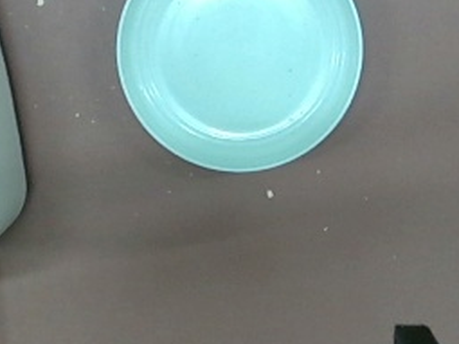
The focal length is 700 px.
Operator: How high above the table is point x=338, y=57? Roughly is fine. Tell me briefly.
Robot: It's 15 millimeters up.
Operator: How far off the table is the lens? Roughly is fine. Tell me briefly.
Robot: The camera is at 588 millimeters.
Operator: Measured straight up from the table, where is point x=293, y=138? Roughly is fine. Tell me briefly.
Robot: It's 15 millimeters up.
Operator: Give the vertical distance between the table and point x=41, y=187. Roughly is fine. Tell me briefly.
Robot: It's 0 millimeters up.
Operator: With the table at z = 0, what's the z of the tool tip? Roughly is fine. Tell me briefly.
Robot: I'd estimate 432 millimeters.
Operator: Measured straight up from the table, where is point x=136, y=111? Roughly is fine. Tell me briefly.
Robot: Its height is 23 millimeters.
